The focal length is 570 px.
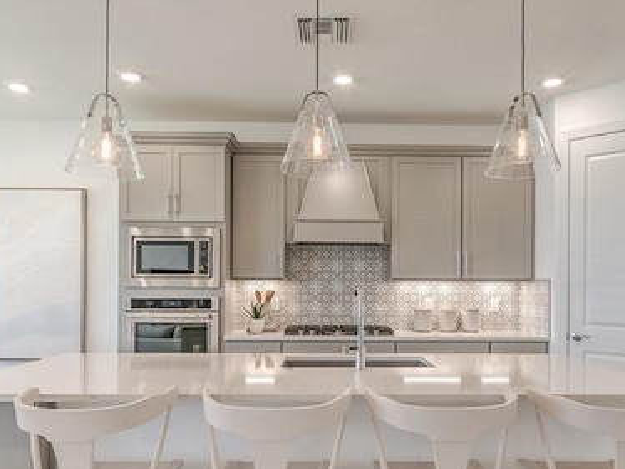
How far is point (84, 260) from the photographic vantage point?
15.5ft

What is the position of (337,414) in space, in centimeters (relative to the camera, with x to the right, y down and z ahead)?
(7, 52, 160)

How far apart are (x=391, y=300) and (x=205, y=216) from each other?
1654mm

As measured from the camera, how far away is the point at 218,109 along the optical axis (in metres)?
4.53

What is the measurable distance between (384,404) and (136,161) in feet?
5.10

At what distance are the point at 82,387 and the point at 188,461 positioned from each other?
20.0 inches

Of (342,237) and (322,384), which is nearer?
(322,384)

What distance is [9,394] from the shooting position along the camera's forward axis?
191cm

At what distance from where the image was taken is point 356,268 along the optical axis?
188 inches

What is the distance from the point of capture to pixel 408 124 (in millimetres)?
4807

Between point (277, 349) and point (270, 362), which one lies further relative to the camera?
point (277, 349)

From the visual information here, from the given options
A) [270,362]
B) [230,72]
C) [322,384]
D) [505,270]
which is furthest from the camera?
[505,270]

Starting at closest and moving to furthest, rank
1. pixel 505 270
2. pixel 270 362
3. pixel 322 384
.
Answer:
1. pixel 322 384
2. pixel 270 362
3. pixel 505 270

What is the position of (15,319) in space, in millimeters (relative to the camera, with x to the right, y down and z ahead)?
(-2362, 687, 4628)

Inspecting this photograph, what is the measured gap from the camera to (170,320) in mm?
4139

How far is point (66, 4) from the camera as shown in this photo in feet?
9.71

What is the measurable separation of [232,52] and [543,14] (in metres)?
1.71

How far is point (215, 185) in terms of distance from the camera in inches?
171

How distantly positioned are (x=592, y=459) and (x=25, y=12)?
11.0 ft

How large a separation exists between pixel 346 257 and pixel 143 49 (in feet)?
7.23

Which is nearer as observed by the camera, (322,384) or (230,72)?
(322,384)

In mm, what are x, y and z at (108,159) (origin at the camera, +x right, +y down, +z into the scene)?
(-824, -294, 2401)

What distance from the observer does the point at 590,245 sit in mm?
3927
